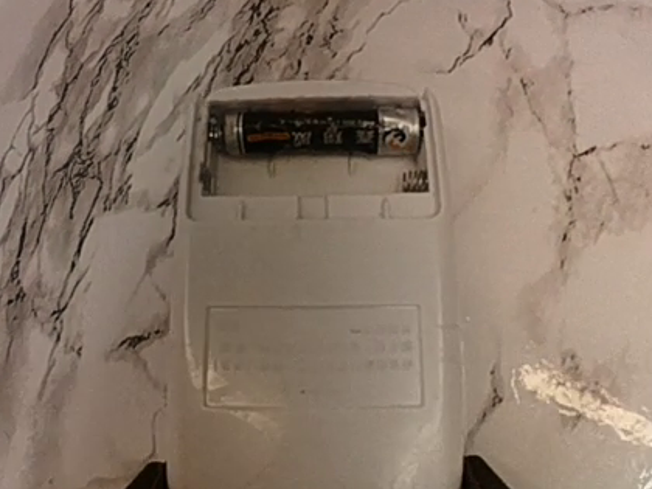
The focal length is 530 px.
the dark battery at column 312, row 131 observed depth (mm): 109
front-most of the white remote control at column 312, row 346, the point at column 297, row 157: white remote control at column 312, row 346
the point at column 433, row 205 distance from lens (mm): 99
the point at column 626, row 340 depth estimate (mm): 98
camera range to the point at column 567, row 61 (mm): 116
viewer distance to the point at column 621, row 28 (mm): 114
the point at column 503, row 149 distance from lens (mm): 116
